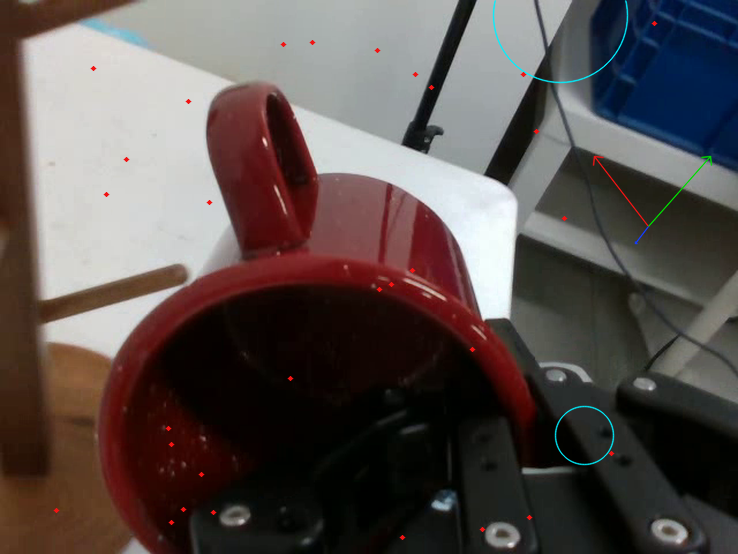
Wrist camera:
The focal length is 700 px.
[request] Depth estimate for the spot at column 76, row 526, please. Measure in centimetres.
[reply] roughly 36.0 cm
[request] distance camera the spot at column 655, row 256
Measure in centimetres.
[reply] roughly 128.4 cm
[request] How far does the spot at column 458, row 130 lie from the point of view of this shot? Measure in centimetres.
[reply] roughly 112.4 cm
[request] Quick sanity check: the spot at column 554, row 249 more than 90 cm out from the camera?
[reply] yep
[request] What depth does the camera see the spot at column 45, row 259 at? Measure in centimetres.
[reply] roughly 48.3 cm
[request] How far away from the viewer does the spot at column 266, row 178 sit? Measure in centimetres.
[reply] roughly 13.6 cm
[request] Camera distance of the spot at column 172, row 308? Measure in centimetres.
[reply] roughly 13.2 cm
